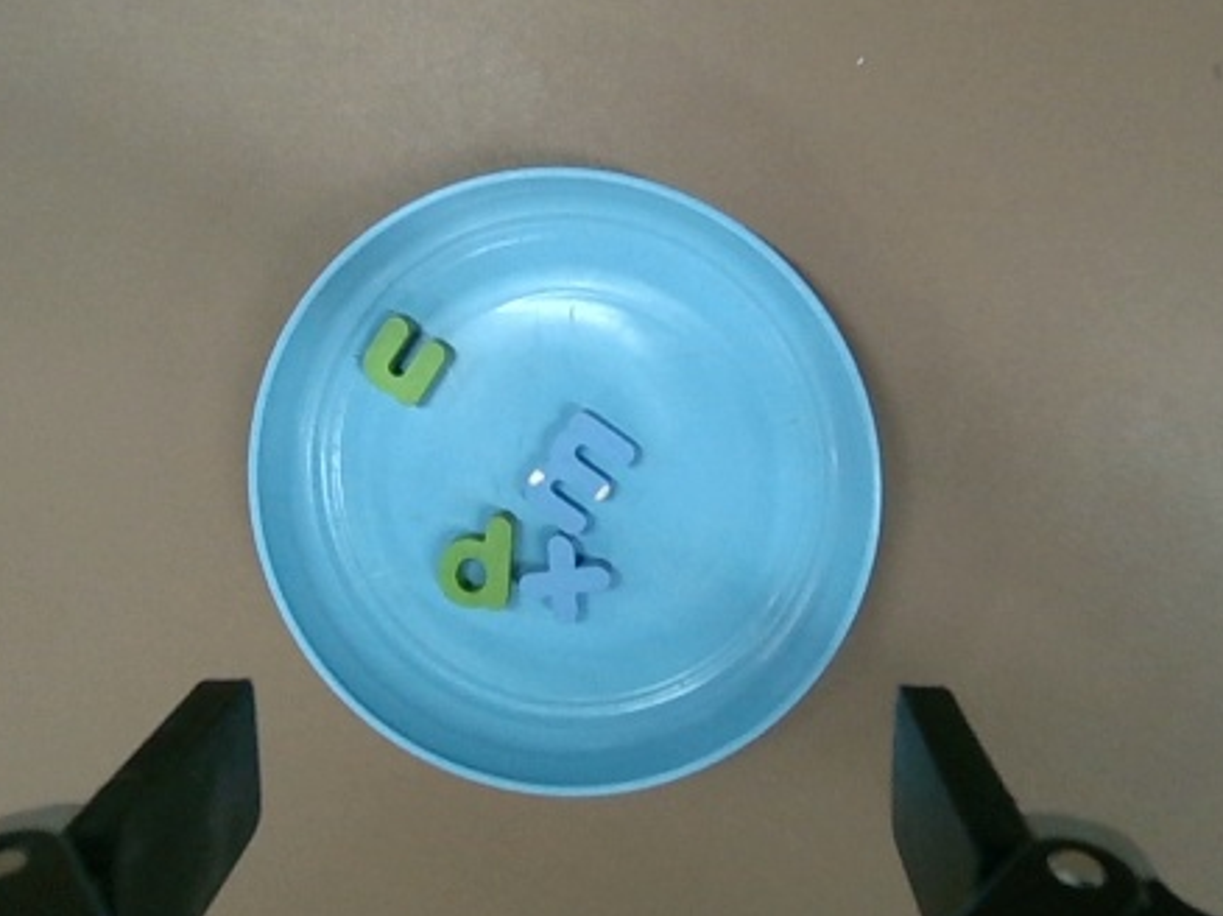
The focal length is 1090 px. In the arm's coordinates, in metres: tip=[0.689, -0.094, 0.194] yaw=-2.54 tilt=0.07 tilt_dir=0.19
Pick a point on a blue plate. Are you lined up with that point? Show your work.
Blue plate: at (568, 481)
Spot straight below the gripper: (651, 490)
Error right in the picture ≈ -0.027 m
Error up in the picture ≈ 0.004 m
Picture right, in the arm's axes = (cos(yaw), sin(yaw)) = (cos(-2.54), sin(-2.54)) = (-0.824, -0.566)
Picture up, in the arm's axes = (-sin(yaw), cos(yaw)) = (0.566, -0.824)
Move = error right · picture right + error up · picture up = -0.027 · (-0.824, -0.566) + 0.004 · (0.566, -0.824) = (0.025, 0.012) m
Goal = tip + move = (0.689, -0.094) + (0.025, 0.012) = (0.714, -0.082) m
Distance to move = √(0.025² + 0.012²) = 0.028 m
Lined up (within 0.02 m)? 0.028 ≥ 0.02, so no
